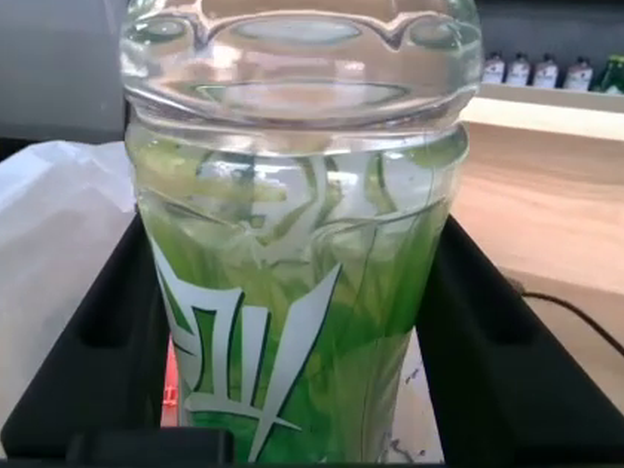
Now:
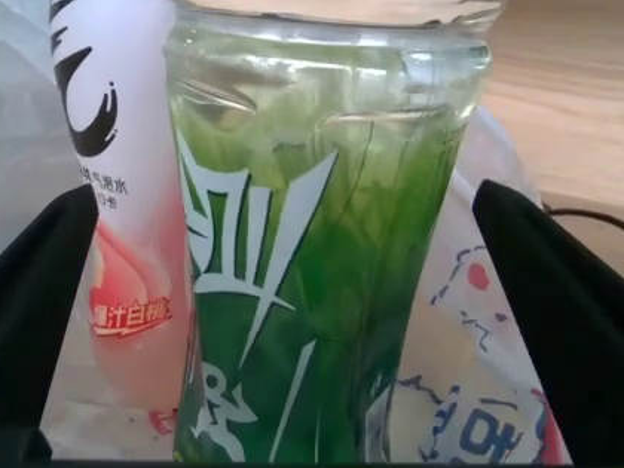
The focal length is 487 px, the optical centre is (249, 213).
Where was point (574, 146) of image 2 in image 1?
[542, 234]
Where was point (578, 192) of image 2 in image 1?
[548, 273]
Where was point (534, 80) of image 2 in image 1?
[505, 178]
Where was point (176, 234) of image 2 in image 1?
hidden
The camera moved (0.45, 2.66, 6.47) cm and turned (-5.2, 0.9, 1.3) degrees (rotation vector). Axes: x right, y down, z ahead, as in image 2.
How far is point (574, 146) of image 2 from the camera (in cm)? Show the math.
Match in image 1: (542, 234)
Lens distortion: small
Corrected for the turn = (542, 234) rotated by (5.2, -0.9, -1.3) degrees = (532, 183)
Shift in x = 532 - 574 = -42 px
Pixels from centre = 532 - 249 = 283 px
Depth = (focal length · move right - pixels from centre · move ahead) / shift = (487 · 0.45 - 283 · 6.47) / (-42) = (219.15 - 1831.01) / (-42) = -1611.86 / (-42) = 38.4 cm
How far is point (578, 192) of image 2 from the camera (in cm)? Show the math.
Match in image 1: (548, 273)
Lens distortion: small
Corrected for the turn = (548, 273) rotated by (5.2, -0.9, -1.3) degrees = (536, 222)
Shift in x = 536 - 578 = -42 px
Pixels from centre = 536 - 249 = 287 px
Depth = (focal length · move right - pixels from centre · move ahead) / shift = (487 · 0.45 - 287 · 6.47) / (-42) = (219.15 - 1856.89) / (-42) = -1637.74 / (-42) = 39.0 cm
